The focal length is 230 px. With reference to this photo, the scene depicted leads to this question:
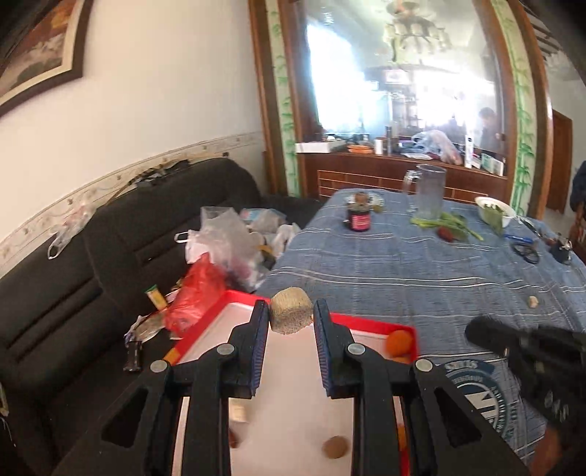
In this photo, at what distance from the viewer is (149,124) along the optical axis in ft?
3.008

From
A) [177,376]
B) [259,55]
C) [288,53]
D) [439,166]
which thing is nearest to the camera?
[177,376]

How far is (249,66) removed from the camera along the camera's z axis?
132.1 centimetres

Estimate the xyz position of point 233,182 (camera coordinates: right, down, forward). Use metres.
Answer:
(-0.327, -0.375, 1.227)

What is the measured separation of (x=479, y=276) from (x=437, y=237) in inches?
6.14

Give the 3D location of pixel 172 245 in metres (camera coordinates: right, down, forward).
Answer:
(-0.529, -0.009, 0.915)

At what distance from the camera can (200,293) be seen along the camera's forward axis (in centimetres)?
62.4

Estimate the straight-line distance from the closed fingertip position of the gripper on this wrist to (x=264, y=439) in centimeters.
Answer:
14.5

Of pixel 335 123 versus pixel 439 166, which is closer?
pixel 439 166

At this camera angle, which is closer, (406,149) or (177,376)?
(177,376)

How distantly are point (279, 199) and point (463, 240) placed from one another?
3.763 feet

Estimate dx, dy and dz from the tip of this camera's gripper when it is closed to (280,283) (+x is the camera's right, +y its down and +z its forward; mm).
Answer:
(-17, 23, 239)

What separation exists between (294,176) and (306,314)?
151.8 cm

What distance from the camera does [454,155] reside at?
80.0cm

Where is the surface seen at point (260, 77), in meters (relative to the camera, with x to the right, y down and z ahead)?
(-0.193, -1.107, 1.151)

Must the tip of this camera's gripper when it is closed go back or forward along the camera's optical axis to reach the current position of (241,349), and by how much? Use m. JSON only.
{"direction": "back", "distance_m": 0.049}

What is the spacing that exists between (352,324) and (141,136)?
127.7 cm

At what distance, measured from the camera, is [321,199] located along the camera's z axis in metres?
1.362

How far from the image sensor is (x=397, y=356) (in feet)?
0.706

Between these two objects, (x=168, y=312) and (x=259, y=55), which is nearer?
(x=168, y=312)

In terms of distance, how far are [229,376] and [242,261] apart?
0.740m

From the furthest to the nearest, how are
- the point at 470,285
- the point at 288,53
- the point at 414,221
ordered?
the point at 288,53, the point at 414,221, the point at 470,285

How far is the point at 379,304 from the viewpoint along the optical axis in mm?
311

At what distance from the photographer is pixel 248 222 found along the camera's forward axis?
1.037 meters

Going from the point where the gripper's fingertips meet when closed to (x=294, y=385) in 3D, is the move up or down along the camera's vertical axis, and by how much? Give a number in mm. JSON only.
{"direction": "down", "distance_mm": 110}

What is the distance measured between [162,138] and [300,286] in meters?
1.185

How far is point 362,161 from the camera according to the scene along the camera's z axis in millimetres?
1067
